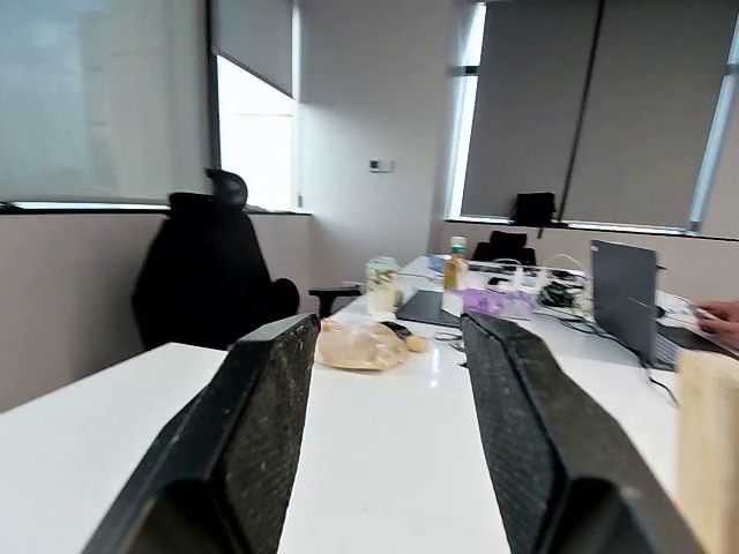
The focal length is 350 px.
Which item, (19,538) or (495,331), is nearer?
(495,331)

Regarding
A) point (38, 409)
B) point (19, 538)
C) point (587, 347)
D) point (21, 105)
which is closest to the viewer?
point (19, 538)

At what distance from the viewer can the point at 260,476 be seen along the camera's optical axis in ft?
0.203

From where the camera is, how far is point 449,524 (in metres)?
0.326

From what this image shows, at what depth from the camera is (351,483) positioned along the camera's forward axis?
36.6cm

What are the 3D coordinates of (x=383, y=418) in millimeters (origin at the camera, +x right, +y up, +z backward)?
(2, -163, -481)

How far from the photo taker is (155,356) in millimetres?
617

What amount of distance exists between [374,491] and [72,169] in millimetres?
1471

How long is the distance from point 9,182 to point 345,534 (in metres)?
1.390

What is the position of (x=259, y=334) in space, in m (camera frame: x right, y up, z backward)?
(-0.027, -0.008, -0.078)

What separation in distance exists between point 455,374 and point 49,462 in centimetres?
54.7

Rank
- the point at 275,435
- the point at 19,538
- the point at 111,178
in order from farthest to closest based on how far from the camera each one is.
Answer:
the point at 111,178 → the point at 19,538 → the point at 275,435

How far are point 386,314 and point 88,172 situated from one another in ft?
3.926

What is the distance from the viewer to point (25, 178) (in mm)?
1055

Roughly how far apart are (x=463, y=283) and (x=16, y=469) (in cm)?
84.6

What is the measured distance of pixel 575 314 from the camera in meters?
1.056

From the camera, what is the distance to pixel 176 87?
152.6cm

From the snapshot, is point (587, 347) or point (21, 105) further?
point (21, 105)

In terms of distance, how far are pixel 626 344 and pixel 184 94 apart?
76.02 inches

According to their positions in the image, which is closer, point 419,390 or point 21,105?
point 419,390

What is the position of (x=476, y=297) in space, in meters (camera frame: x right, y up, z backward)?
(0.239, 0.006, -0.888)

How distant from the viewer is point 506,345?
0.070 metres

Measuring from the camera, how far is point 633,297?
2.504 ft
